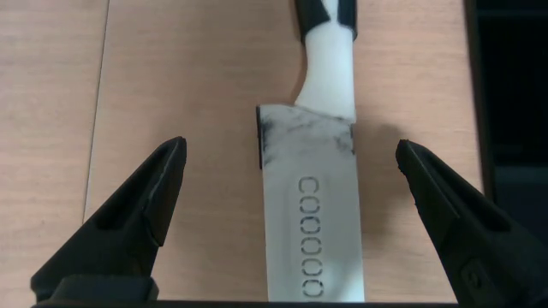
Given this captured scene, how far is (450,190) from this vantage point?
0.091 metres

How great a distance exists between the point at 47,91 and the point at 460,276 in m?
0.228

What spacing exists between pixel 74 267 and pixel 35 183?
137 millimetres

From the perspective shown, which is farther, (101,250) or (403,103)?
(403,103)

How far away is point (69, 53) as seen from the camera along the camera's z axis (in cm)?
17.3

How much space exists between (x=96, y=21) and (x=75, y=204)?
11.3cm

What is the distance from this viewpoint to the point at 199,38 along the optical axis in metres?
0.169

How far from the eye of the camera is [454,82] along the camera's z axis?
6.28 inches

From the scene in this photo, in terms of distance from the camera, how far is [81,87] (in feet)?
0.563

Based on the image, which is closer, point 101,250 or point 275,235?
point 101,250

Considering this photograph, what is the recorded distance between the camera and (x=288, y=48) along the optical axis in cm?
16.8

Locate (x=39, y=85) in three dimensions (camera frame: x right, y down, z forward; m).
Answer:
(-0.145, -0.042, 0.173)

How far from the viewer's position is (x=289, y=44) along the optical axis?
0.553 feet

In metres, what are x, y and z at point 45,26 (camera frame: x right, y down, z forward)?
(-0.143, -0.080, 0.175)

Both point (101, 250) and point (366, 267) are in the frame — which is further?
point (366, 267)

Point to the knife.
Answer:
(312,197)

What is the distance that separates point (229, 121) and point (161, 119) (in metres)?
0.041

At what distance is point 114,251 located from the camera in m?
0.069
